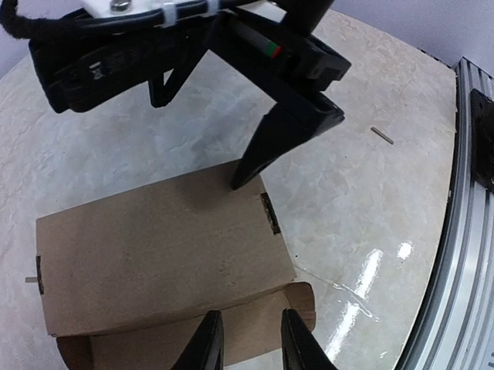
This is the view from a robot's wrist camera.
| sideways and up-down TCP shift to the small thin stick at (373, 127) | 143 mm to the right, then 22 mm up |
| fingertip-to-box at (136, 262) lateral offset | 73 mm to the left |
| forward distance from the gripper tips along the gripper's pointing direction to the box | 61 mm |
